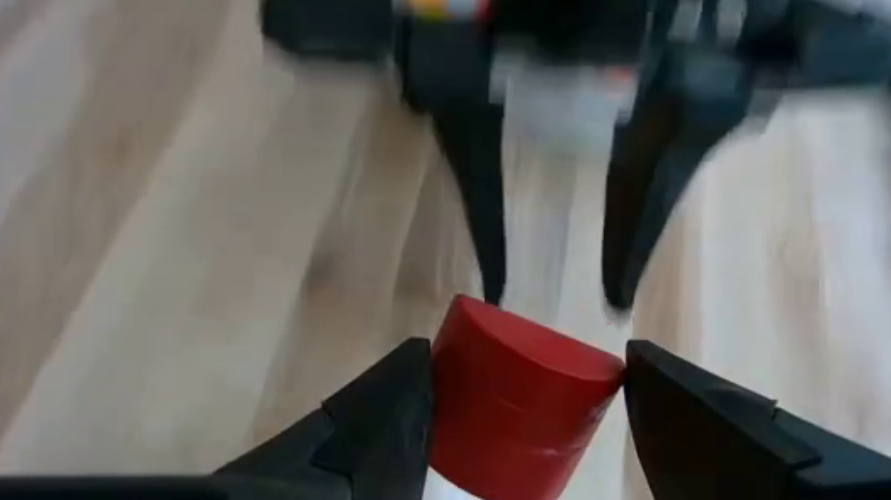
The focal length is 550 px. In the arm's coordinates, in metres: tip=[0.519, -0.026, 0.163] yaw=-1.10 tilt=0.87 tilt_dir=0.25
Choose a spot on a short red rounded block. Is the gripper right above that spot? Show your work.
Short red rounded block: pixel (519, 403)
Going straight down, the gripper lands at: (533, 360)
Gap right in the image: about -0.005 m
Gap up in the image: about -0.011 m
Image right, in the arm's axes = (cos(yaw), sin(yaw)) = (cos(-1.10), sin(-1.10)) = (0.454, -0.891)
Image up, in the arm's axes = (-sin(yaw), cos(yaw)) = (0.891, 0.454)
Move = gap right * image right + gap up * image up = -0.005 * (0.454, -0.891) + (-0.011) * (0.891, 0.454) = (-0.012, -0.001) m
New position = tip + move = (0.519, -0.026) + (-0.012, -0.001) = (0.507, -0.027) m
Distance to move = sqrt((-0.012)^2 + (-0.001)^2) = 0.012 m
Lined up (within 0.02 m)? 0.012 < 0.02, so yes
